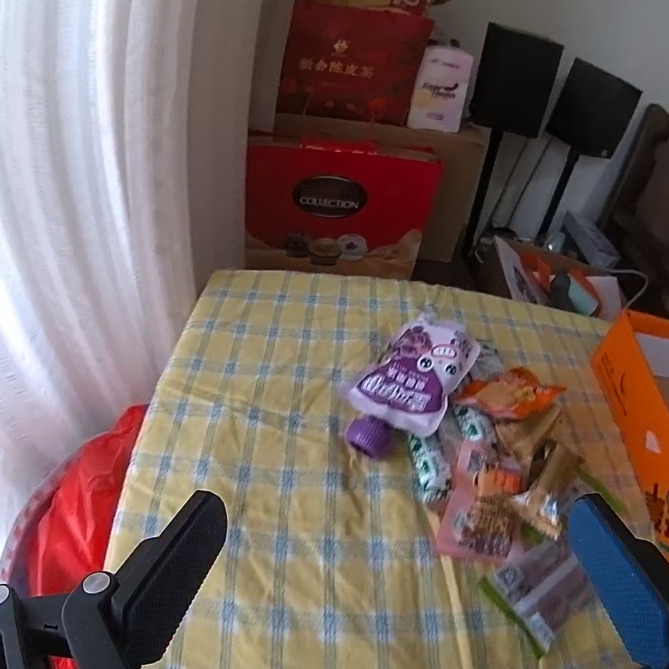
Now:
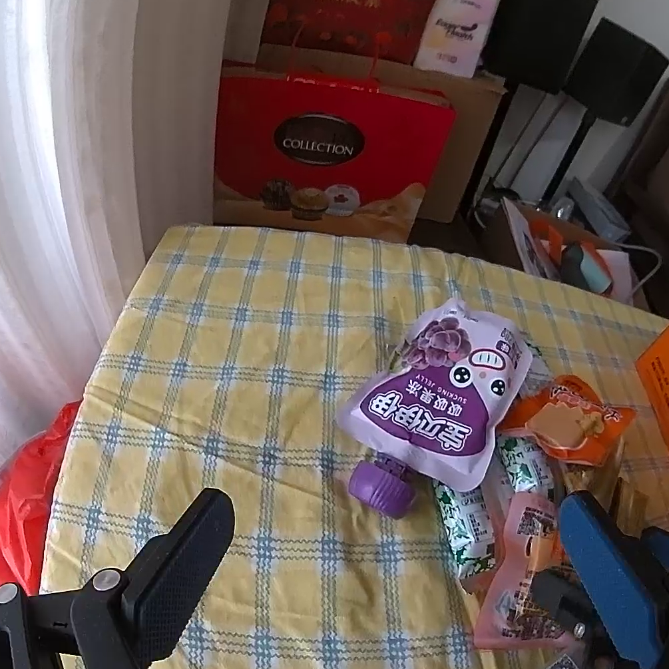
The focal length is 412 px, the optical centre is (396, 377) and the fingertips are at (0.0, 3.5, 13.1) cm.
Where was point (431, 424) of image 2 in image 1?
[403, 395]
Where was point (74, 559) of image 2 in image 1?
[148, 490]
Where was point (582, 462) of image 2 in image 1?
[509, 416]
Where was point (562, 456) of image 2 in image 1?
[496, 413]
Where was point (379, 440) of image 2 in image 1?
[368, 407]
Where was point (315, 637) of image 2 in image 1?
[319, 538]
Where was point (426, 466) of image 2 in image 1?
[398, 421]
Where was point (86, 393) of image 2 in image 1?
[159, 385]
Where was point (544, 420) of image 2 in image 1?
[487, 392]
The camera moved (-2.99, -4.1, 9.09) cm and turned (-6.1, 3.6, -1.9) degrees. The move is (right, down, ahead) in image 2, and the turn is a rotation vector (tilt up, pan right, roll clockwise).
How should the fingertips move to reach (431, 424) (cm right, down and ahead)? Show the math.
Same point in image 1: (403, 395)
Lens distortion: small
With the camera's turn undone = (403, 395) rotated by (6.1, -3.6, 1.9) degrees = (377, 351)
Shift in y = 351 - 424 = -73 px
Pixels from centre = 351 - 377 = -26 px
Depth = (focal length * move down - pixels from centre * move ahead) / shift = (412 * (-4.1) - (-26) * 9.09) / (-73) = (-1689.2 - (-236.34)) / (-73) = -1452.86 / (-73) = 19.9 cm
Right of the camera = (x - centre x) * depth / focal length = (431 - 396) * 19.9 / 412 = 1.7 cm
Down from the camera = (y - centre y) * depth / focal length = (424 - 377) * 19.9 / 412 = 2.3 cm
From the fingertips = (right, down, depth) - fingertips = (1.7, 2.3, 19.9) - (0.0, 3.5, 13.1) = (1.7, -1.2, 6.8) cm
Between the fingers? no
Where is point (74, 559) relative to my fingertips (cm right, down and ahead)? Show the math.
Same point in image 1: (148, 490)
Lens distortion: too large to triangulate
Depth ~ 13.3 cm
Right of the camera ~ -15.0 cm
Down from the camera ~ 8.5 cm
From the fingertips = (right, down, depth) - fingertips = (-15.0, 8.5, 13.3) - (0.0, 3.5, 13.1) = (-15.0, 5.0, 0.2) cm
Between the fingers? no
